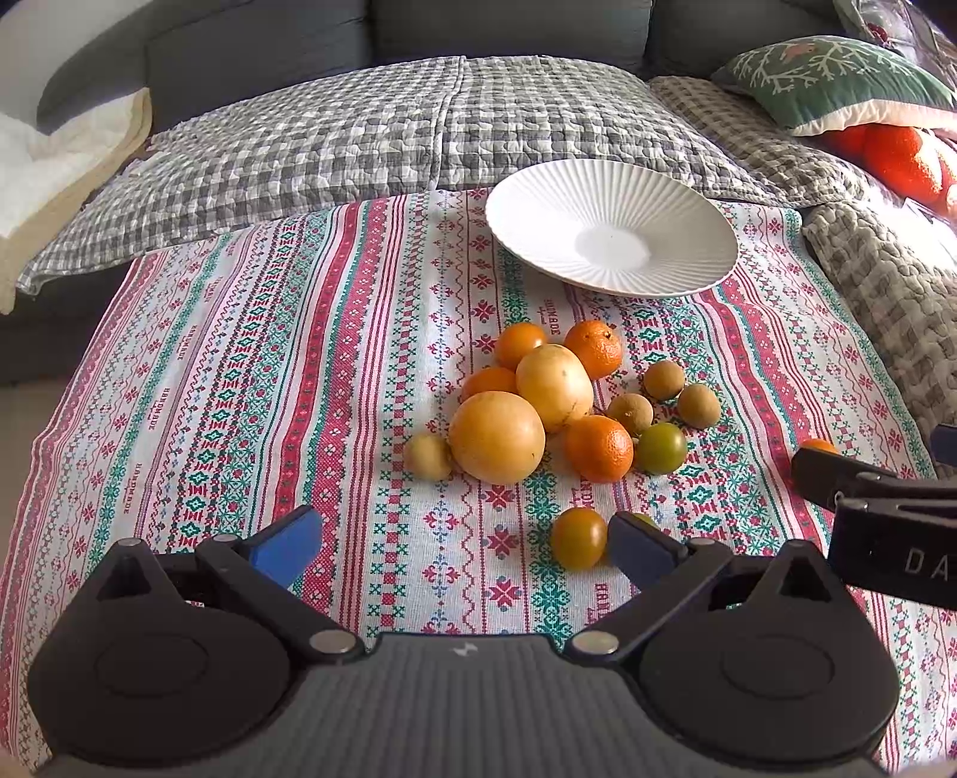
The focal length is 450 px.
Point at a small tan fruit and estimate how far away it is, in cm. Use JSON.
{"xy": [426, 458], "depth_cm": 23.0}
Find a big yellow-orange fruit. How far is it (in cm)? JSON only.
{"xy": [496, 436], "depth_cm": 21.7}
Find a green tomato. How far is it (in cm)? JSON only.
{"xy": [660, 447], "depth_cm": 22.3}
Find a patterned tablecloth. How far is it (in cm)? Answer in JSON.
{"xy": [238, 389], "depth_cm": 29.5}
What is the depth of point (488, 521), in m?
0.23
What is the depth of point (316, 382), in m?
0.29
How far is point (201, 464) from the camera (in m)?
0.26
